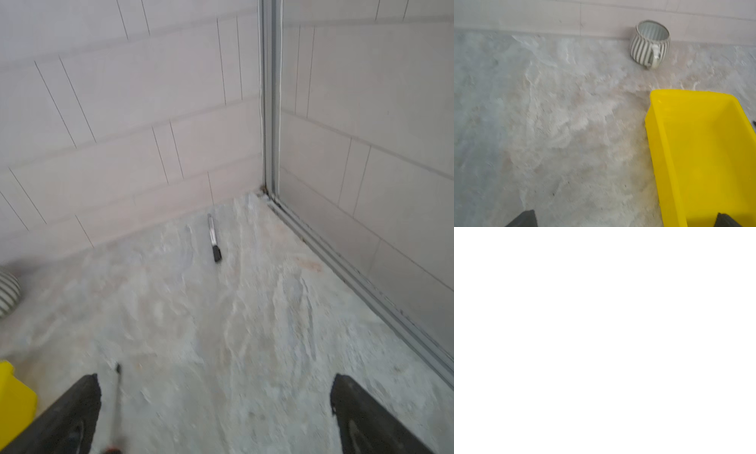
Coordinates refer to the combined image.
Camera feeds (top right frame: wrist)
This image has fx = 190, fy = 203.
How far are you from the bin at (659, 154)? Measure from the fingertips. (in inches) About 7.7 in.
